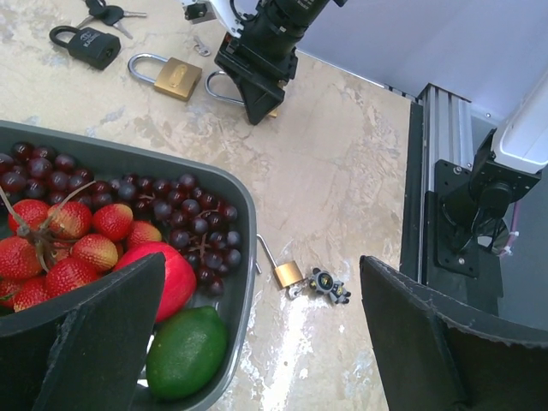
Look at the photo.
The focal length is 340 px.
Prompt: Distance of the fruit tray from the lens?
A. 0.17 meters
B. 0.36 meters
C. 0.25 meters
Response: B

Prompt: Distance of the black padlock at x=86, y=47 from the lens?
A. 0.77 meters
B. 0.27 meters
C. 1.29 meters
D. 0.46 meters
Response: D

Prompt: Distance of the small padlock at x=288, y=273 from the lens?
A. 0.20 meters
B. 0.40 meters
Response: B

